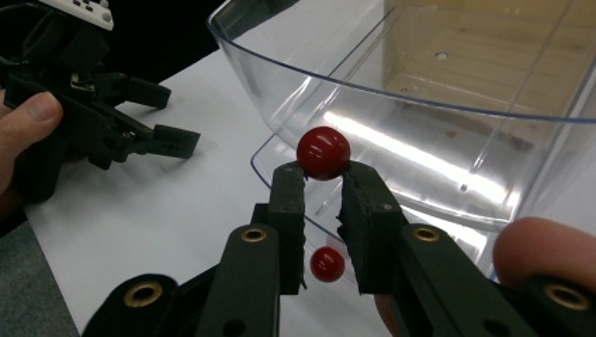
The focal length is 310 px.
A straight line from the surface at 75,218 to the surface at 69,305 would be 0.077 meters long.
Measured from the camera, the surface at 232,195 is 0.234 meters away.
The 3D distance between the surface at 108,202 and the surface at 18,320 comes to 1.080 meters.
